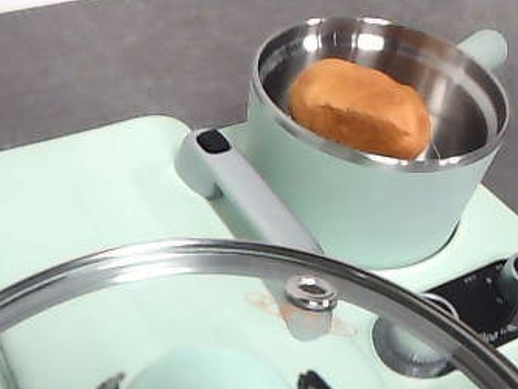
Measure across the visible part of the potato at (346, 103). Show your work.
True span ~ 9.0 cm
Edge pixels: (291, 85), (431, 131)
Span in the image = sqrt((431 - 291)**2 + (131 - 85)**2) = 147 px
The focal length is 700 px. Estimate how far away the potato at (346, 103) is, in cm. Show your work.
Depth = focal length * true span / span in the image = 700 * 9.0 / 147 = 42.9 cm
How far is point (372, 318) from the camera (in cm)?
18.7
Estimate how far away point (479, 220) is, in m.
0.483
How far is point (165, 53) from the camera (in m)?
0.696
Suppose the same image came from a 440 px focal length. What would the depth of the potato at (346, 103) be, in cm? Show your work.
Depth = focal length * true span / span in the image = 440 * 9.0 / 147 = 26.9 cm
